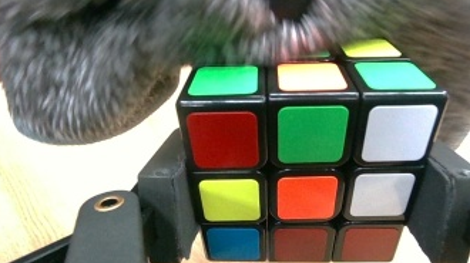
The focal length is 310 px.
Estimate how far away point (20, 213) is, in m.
0.178
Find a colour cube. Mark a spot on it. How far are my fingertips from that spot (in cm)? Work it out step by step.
Where the fingertips would meet: pixel (295, 141), depth ≈ 11.2 cm
Colour cube: pixel (308, 130), depth ≈ 7.1 cm
Forward = object depth − fingertip depth = 7.1 − 11.2 = -4.1 cm
Right of the fingertips ≈ 0.0 cm
Down from the fingertips ≈ -0.5 cm
Total distance = √(forward² + right² + down²) = √((-4.1)² + 0.0² + (-0.5)²) = 4.1 cm
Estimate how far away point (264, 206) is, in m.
0.083
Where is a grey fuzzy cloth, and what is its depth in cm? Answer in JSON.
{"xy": [108, 17], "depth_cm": 8.7}
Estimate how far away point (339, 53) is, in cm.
8.2
